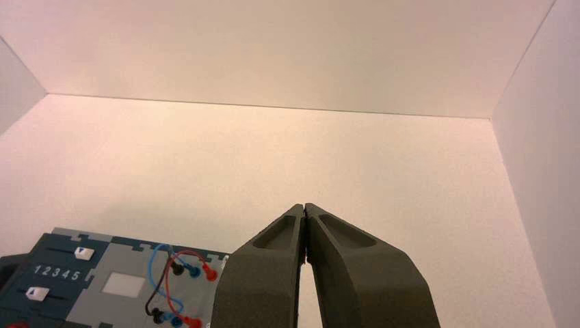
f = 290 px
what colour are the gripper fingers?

they're black.

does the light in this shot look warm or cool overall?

mostly warm

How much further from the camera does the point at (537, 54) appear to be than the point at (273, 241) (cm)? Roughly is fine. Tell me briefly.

Something like 36 centimeters.

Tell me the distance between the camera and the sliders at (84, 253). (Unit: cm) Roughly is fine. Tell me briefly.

The depth is 38 centimeters.

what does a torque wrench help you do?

it helps you tighten a bolt or nut to a set torque.

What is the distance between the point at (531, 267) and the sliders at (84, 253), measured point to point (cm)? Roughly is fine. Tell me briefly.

I'd say 59 centimeters.

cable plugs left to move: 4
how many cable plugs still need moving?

4 plugs

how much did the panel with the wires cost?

i can't tell what it cost from a photo.

